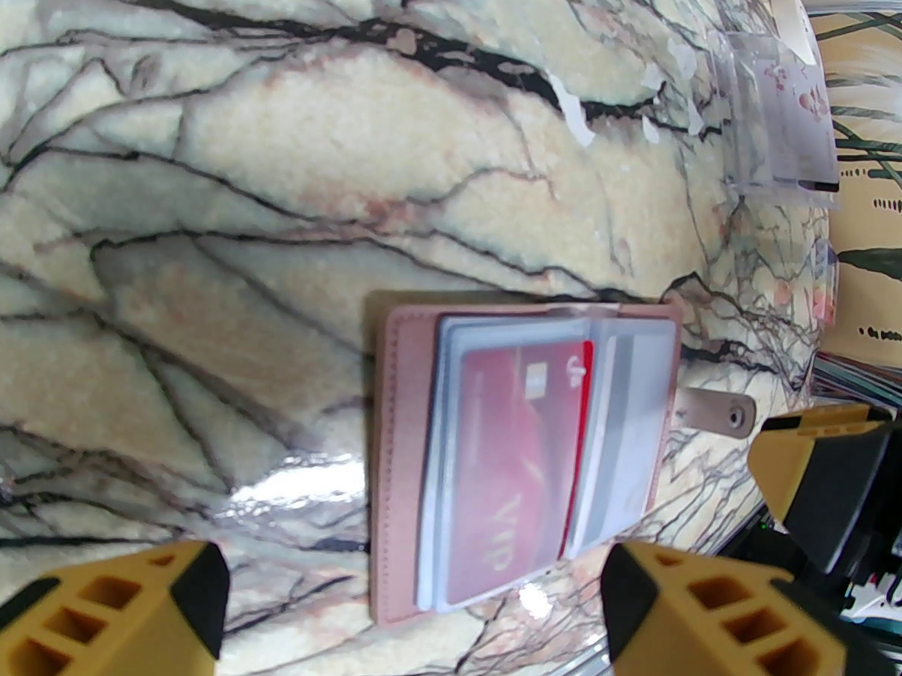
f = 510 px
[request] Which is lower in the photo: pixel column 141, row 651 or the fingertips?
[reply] Pixel column 141, row 651
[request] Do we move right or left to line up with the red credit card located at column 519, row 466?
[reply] Right
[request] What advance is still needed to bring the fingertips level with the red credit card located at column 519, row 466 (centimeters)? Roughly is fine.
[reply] 5 cm
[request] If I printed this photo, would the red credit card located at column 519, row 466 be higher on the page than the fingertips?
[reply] Yes
